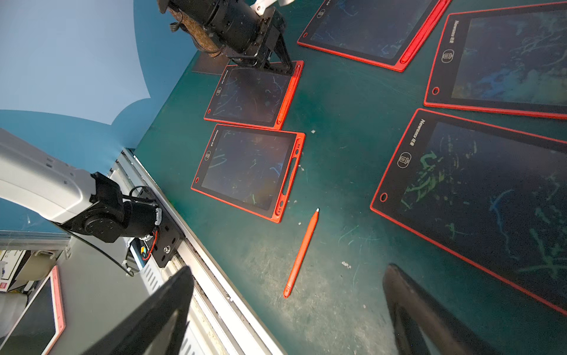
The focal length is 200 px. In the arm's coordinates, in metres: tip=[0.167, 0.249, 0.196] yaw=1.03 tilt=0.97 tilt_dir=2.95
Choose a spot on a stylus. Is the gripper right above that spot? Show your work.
Stylus: at (316, 216)
Spot straight below the gripper: (350, 269)
Error right in the picture ≈ -0.039 m
Error up in the picture ≈ 0.064 m
Picture right, in the arm's axes = (cos(yaw), sin(yaw)) = (cos(1.03), sin(1.03)) = (0.515, 0.857)
Picture up, in the arm's axes = (-sin(yaw), cos(yaw)) = (-0.857, 0.515)
Move = error right × picture right + error up × picture up = -0.039 × (0.515, 0.857) + 0.064 × (-0.857, 0.515) = (-0.075, 0.000) m
Goal = tip + move = (0.167, 0.249) + (-0.075, 0.000) = (0.092, 0.249) m
Length of the move = √((-0.075)² + 0.000²) = 0.075 m
Lined up (within 0.02 m)? 0.075 ≥ 0.02, so no
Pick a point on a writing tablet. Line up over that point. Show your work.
Writing tablet: at (473, 185)
Spot straight below the gripper: (350, 269)
Error right in the picture ≈ 0.144 m
Error up in the picture ≈ 0.082 m
Picture right, in the arm's axes = (cos(yaw), sin(yaw)) = (cos(1.03), sin(1.03)) = (0.515, 0.857)
Picture up, in the arm's axes = (-sin(yaw), cos(yaw)) = (-0.857, 0.515)
Move = error right × picture right + error up × picture up = 0.144 × (0.515, 0.857) + 0.082 × (-0.857, 0.515) = (0.004, 0.166) m
Goal = tip + move = (0.167, 0.249) + (0.004, 0.166) = (0.171, 0.415) m
Length of the move = √(0.004² + 0.166²) = 0.166 m
Already lined up (within 0.02 m)? 0.166 ≥ 0.02, so no
